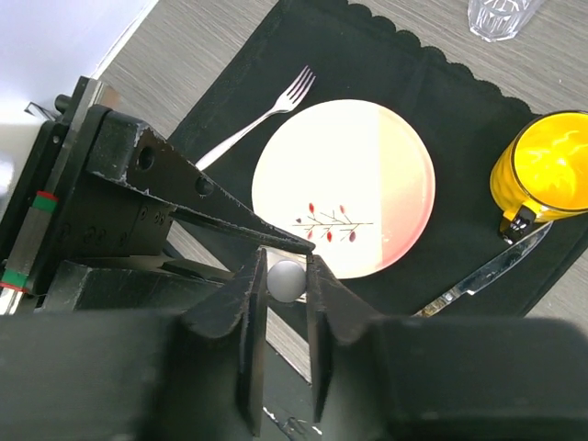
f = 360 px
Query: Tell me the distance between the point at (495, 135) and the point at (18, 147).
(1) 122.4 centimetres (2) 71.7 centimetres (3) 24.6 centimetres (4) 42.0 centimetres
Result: 4
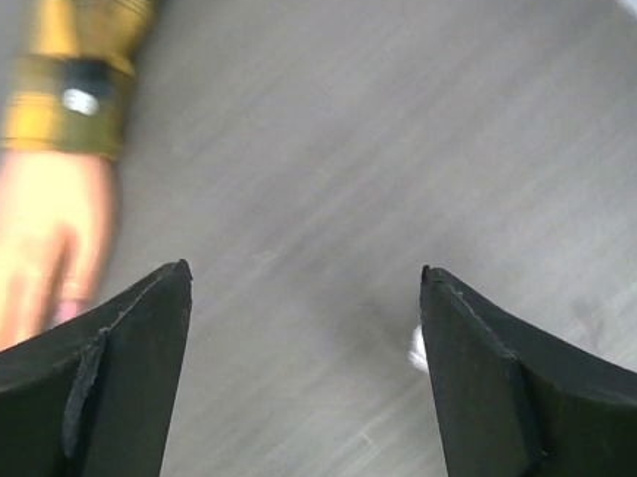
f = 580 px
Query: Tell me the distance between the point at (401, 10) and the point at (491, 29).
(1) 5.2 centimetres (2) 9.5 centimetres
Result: 1
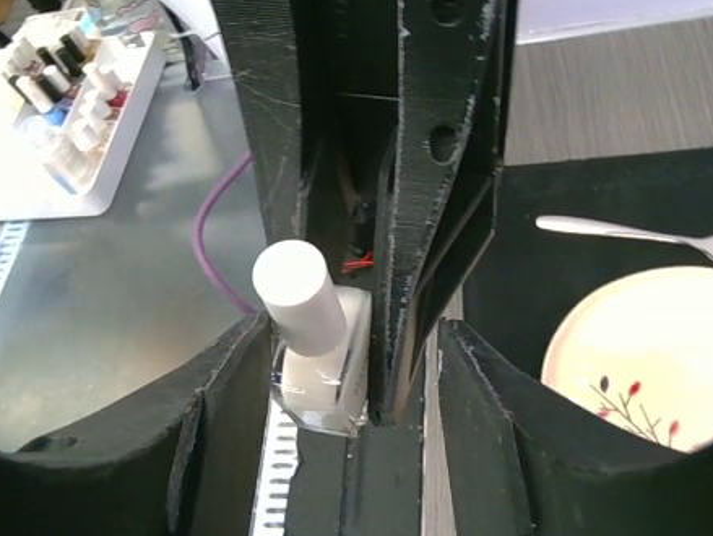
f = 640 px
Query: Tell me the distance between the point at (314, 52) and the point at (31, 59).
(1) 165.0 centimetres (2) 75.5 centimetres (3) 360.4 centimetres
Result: 2
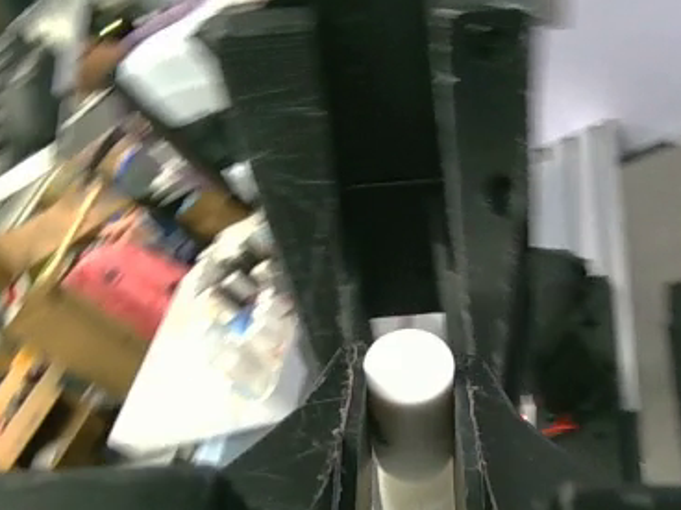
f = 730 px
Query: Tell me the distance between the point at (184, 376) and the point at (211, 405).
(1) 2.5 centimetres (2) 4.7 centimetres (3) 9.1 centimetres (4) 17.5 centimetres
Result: 3
